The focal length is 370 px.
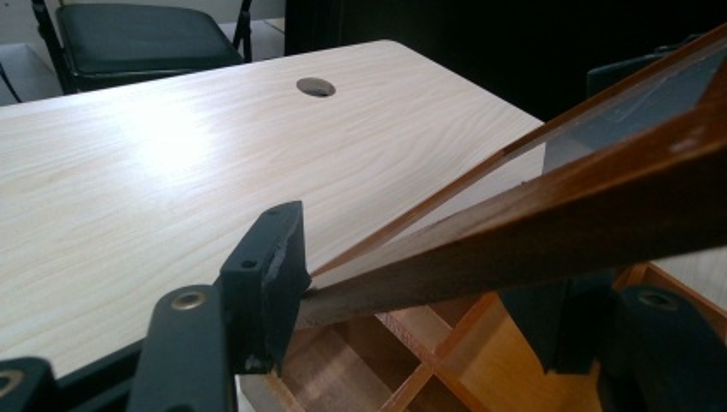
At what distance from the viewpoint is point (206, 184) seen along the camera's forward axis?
30.8 cm

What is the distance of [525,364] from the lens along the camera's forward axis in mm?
246

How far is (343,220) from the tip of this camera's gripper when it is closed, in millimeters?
200

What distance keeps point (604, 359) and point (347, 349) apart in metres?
0.182

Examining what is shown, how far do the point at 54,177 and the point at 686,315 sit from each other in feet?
1.195

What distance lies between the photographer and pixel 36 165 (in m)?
0.285

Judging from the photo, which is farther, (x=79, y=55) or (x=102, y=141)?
(x=79, y=55)

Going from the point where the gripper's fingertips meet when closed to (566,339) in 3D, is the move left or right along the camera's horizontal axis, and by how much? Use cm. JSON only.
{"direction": "right", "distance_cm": 3.0}

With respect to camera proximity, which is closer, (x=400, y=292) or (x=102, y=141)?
(x=400, y=292)

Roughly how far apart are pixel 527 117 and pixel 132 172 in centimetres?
49.4

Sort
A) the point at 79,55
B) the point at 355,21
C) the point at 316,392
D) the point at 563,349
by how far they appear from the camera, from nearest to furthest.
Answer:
the point at 563,349, the point at 316,392, the point at 79,55, the point at 355,21

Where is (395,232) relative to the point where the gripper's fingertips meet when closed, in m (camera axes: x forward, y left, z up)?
(0.122, -0.010, -0.009)

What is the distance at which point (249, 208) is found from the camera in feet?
0.981

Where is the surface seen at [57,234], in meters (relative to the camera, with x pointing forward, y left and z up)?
(0.247, 0.205, -0.019)

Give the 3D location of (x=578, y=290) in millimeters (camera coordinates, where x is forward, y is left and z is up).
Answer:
(69, -40, -16)

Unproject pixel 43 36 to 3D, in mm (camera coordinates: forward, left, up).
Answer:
(775, 671, 355)

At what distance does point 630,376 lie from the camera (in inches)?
2.42

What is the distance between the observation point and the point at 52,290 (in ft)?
0.720

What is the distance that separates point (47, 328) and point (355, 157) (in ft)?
0.880

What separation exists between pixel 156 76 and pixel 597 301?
3.379ft

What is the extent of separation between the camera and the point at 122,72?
84.1 cm

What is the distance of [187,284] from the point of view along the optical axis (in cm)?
24.1

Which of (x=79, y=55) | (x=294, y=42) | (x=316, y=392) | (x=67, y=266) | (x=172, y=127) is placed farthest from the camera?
(x=294, y=42)

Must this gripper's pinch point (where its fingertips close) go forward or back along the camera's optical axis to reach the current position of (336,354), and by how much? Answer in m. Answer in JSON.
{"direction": "forward", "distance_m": 0.113}

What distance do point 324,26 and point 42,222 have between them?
1.221 m

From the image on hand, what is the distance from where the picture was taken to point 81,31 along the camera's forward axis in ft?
2.939

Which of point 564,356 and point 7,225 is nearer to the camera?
point 564,356
